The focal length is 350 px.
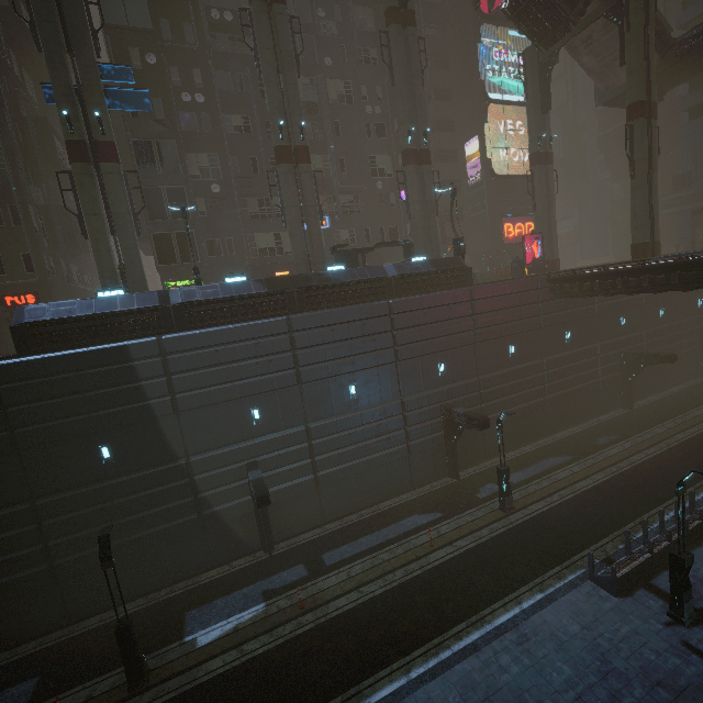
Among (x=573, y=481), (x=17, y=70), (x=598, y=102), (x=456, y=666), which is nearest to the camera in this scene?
(x=456, y=666)

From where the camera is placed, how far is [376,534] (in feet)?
60.8

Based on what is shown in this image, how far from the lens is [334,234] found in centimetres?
3055

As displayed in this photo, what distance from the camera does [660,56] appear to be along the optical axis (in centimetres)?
2602

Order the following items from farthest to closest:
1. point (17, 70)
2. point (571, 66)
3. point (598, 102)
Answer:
1. point (571, 66)
2. point (598, 102)
3. point (17, 70)

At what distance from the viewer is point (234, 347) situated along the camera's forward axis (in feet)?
56.6

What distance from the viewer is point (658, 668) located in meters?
10.6

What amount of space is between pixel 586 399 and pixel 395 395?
57.2 feet

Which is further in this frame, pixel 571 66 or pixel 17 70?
pixel 571 66

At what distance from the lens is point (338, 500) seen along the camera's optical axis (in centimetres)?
2031

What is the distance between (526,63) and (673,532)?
112 ft

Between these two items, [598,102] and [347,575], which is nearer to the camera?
[347,575]

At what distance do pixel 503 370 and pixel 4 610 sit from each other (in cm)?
2850

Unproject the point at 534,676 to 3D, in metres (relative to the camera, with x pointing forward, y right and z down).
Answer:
(10.93, 5.69, 10.09)

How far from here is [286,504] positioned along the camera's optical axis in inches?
752

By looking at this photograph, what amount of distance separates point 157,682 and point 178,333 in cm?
1336

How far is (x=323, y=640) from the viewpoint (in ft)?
43.0

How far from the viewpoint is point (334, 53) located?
29.3 m

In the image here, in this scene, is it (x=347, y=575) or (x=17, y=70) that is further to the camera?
(x=17, y=70)

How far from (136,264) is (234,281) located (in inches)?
231

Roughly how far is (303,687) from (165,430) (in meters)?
11.4

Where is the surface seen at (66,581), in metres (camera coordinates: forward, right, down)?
(15.50, -12.57, 10.15)

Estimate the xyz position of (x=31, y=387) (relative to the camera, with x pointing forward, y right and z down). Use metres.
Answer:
(14.34, -13.07, 1.46)
